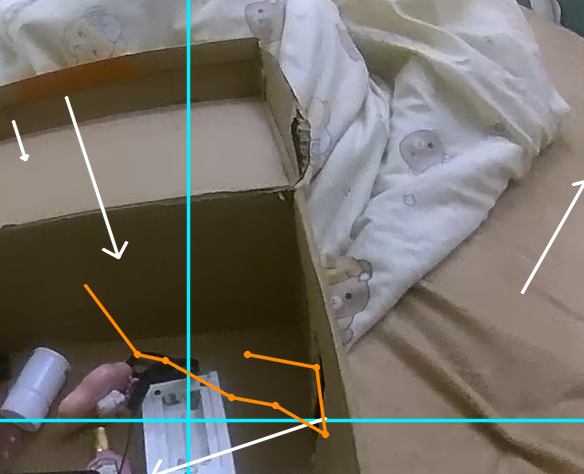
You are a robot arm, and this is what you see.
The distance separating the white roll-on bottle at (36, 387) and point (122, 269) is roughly 9 cm.
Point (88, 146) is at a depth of 34 cm.
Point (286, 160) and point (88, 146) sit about 14 cm from each other.
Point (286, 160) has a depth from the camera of 29 cm.
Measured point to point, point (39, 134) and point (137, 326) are 19 cm apart.
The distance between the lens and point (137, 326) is 31 cm.
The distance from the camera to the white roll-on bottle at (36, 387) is 27 cm.
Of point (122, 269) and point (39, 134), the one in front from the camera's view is point (122, 269).
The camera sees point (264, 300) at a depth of 31 cm.
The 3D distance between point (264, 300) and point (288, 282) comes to 2 cm.
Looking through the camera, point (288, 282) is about 30 cm away.
